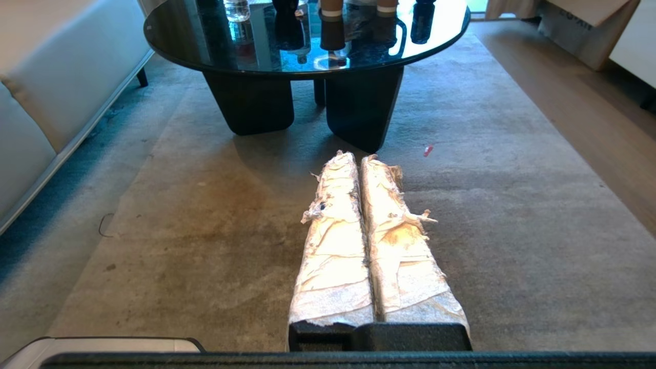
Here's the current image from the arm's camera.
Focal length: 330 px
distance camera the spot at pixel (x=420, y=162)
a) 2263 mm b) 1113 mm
b
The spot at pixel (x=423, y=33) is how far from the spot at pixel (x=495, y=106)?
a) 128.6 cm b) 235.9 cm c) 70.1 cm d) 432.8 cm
c
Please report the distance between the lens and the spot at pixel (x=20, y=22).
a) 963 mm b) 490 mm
a
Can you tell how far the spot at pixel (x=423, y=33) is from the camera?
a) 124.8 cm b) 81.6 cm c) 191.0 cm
b
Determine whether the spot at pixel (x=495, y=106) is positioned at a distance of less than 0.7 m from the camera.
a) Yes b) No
b
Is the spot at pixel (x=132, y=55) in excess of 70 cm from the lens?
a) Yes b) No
a
